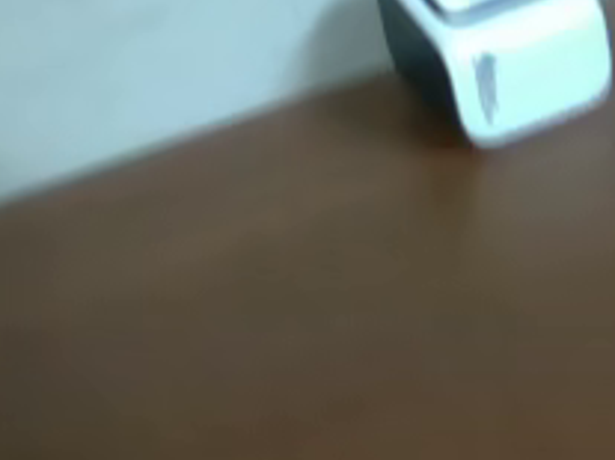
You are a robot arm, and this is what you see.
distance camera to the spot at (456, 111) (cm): 52.4
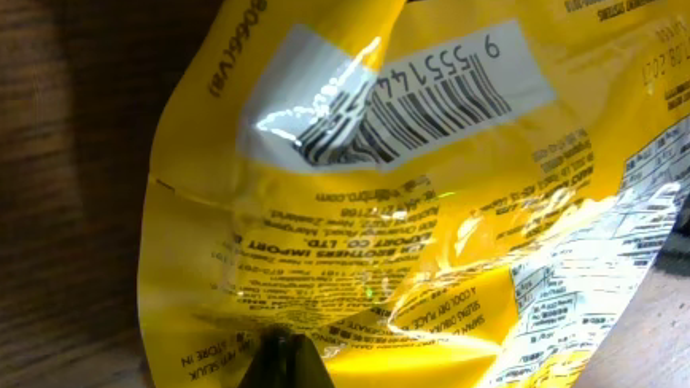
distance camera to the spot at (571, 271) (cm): 12.3
